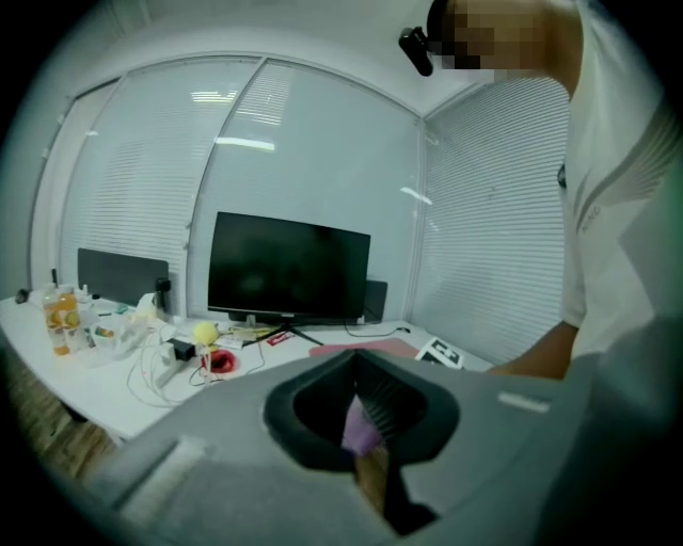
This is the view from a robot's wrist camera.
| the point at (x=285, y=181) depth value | 72.7 centimetres |
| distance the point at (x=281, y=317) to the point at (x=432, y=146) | 150.2 centimetres |
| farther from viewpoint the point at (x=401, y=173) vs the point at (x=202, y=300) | The point at (x=401, y=173) |
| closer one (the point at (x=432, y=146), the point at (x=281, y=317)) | The point at (x=281, y=317) |
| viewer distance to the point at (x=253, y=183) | 66.7 centimetres |
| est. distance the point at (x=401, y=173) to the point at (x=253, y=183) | 94.1 centimetres |
